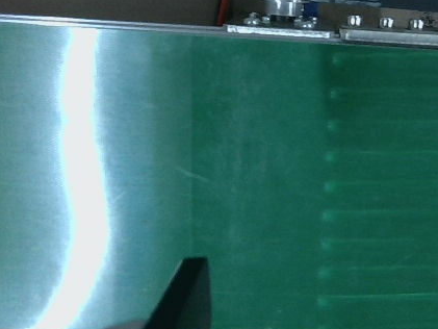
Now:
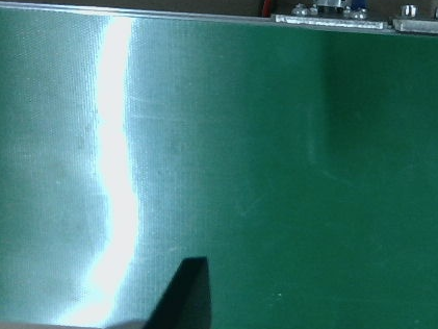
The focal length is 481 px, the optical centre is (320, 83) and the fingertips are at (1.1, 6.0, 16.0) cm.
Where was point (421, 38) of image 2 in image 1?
[365, 46]
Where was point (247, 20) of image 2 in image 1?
[201, 30]
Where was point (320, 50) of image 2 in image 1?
[271, 59]
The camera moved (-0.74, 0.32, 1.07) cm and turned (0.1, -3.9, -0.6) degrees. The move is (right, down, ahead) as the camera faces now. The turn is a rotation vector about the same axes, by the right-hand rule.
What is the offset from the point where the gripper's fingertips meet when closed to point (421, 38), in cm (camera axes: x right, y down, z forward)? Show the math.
Match in image 1: (365, 46)
Lens distortion: small
Without the rotation = (365, 46) rotated by (-0.1, 3.9, 0.6) degrees = (399, 47)
Shift in x = 399 - 421 = -22 px
Pixels from centre = 399 - 320 = 79 px
Depth = (focal length * move right - pixels from centre * move ahead) / shift = (481 * (-0.74) - 79 * 1.07) / (-22) = (-355.94 - 84.53) / (-22) = -440.47 / (-22) = 20.0 cm
Right of the camera = (x - centre x) * depth / focal length = (421 - 320) * 20.0 / 481 = 4.2 cm
Down from the camera = (y - centre y) * depth / focal length = (38 - 83) * 20.0 / 481 = -1.9 cm
From the fingertips = (right, down, depth) - fingertips = (4.2, -1.9, 20.0) - (1.1, 6.0, 16.0) = (3.1, -7.9, 4.0) cm
Between the fingers? no
